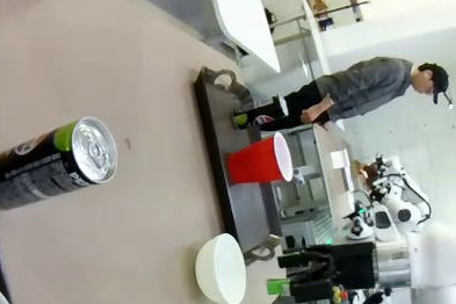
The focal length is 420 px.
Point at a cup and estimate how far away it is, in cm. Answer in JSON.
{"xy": [265, 161], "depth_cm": 77.5}
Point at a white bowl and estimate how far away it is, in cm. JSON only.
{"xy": [221, 262], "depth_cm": 61.7}
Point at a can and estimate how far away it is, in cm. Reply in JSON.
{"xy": [71, 158], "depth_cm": 28.2}
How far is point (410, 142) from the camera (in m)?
3.914
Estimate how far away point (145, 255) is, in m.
0.532
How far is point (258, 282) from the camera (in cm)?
88.8
